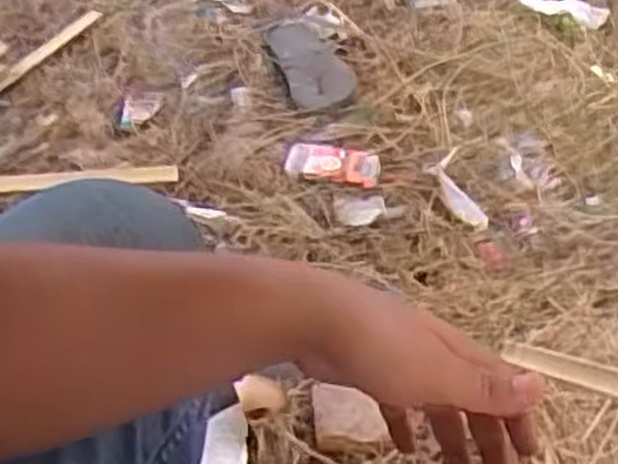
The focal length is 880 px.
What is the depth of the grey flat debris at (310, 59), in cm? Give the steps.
Edges: (289, 20), (332, 109)
Real size: about 15.8 cm
Apparent size = sqrt((332 - 289)^2 + (109 - 20)^2) = 99 px
Depth = focal length * real size / apparent size = 880 * 15.8 / 99 = 140.4 cm
